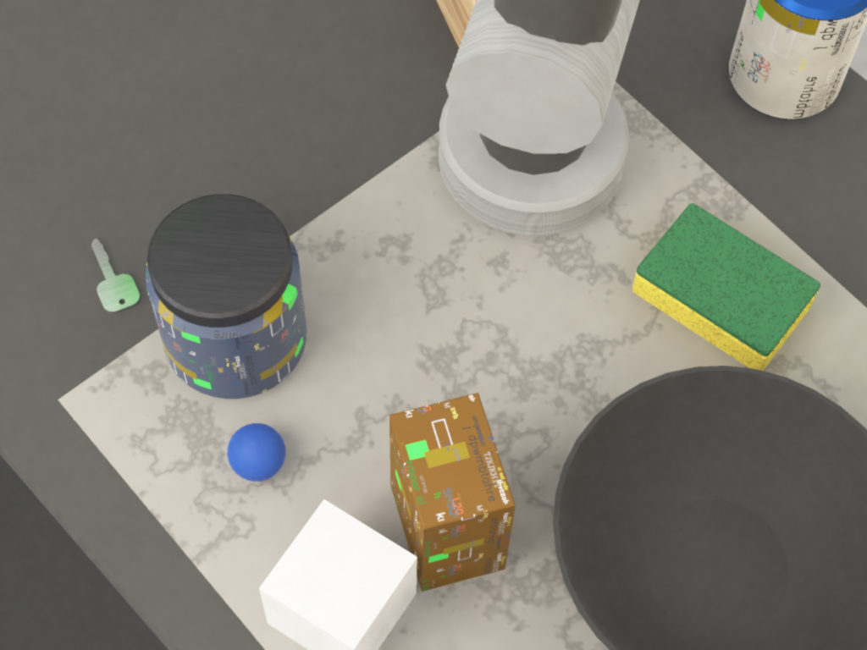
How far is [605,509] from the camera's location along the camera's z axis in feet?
2.98

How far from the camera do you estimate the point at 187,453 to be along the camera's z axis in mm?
941

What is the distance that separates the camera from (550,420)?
3.131 ft

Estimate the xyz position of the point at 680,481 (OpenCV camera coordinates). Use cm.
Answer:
(14.1, 9.0, 93.0)

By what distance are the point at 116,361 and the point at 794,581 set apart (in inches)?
16.22

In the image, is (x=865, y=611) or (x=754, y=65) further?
(x=754, y=65)

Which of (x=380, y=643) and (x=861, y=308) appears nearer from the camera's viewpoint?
(x=380, y=643)

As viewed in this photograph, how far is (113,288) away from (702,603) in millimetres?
395

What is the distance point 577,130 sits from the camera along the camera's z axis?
91.4 cm

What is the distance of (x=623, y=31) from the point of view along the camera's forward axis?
3.010 feet

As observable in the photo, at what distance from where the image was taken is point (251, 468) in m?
0.91

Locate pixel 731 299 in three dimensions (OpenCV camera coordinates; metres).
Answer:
(0.176, -0.015, 0.961)

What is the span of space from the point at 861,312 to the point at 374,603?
361mm

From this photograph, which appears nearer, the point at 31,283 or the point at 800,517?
the point at 800,517

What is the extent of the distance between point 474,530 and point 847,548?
21.5 centimetres

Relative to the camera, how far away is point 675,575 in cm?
90.6

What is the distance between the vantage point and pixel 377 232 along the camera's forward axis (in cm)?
101.2
